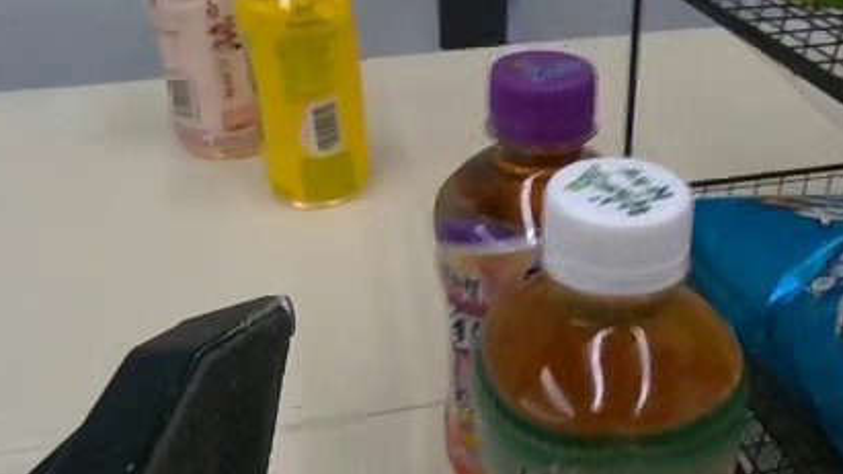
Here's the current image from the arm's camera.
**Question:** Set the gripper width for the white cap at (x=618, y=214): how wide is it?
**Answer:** Best guess: 28 mm.

